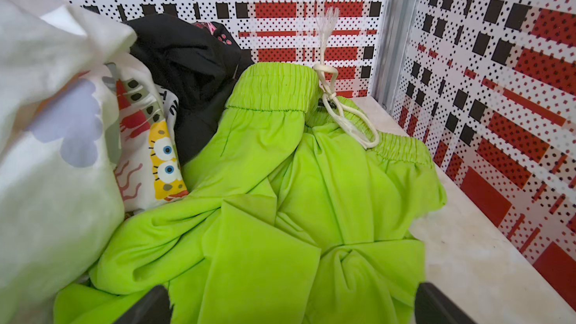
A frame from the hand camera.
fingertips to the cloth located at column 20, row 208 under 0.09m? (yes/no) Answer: no
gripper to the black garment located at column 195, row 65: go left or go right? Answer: left
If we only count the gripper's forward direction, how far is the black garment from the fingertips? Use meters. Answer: 0.200m
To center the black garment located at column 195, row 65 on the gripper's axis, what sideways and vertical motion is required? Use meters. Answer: left: 0.092m, then up: 0.044m
